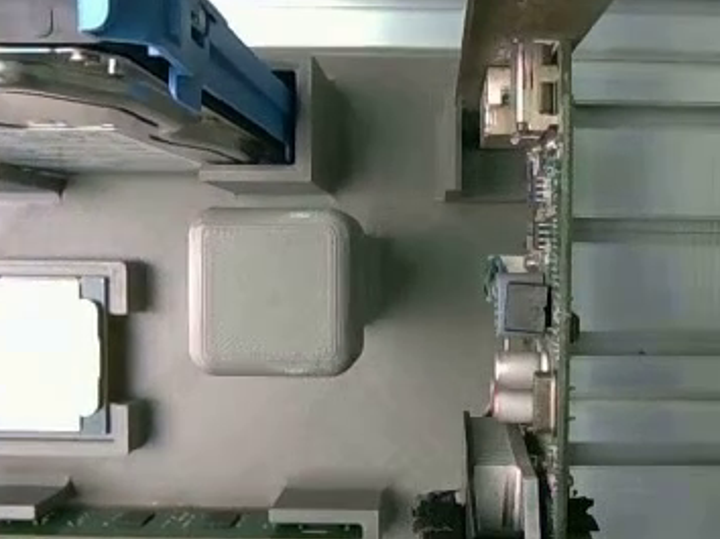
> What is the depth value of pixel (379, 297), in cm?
About 27.8cm.
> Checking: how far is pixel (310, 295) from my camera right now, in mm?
It's 138mm away.
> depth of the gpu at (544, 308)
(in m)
Maybe 0.142m.
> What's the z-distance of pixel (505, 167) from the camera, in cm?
I'd say 25.4cm.
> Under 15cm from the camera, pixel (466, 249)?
No
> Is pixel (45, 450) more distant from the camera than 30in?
No
